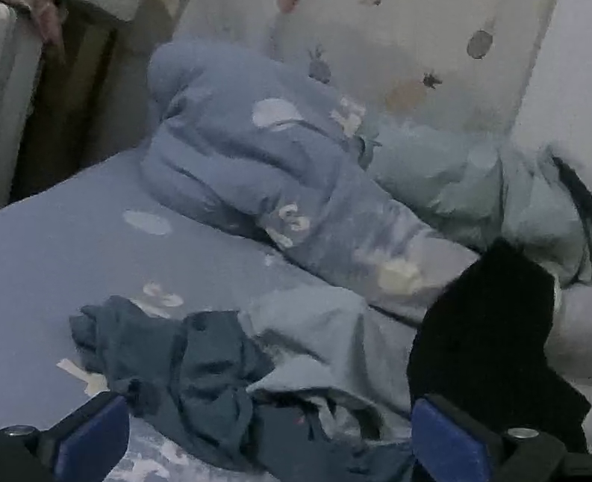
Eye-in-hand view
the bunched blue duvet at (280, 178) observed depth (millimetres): 1032
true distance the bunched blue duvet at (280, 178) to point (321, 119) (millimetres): 170
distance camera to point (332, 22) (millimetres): 1474
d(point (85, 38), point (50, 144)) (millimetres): 296
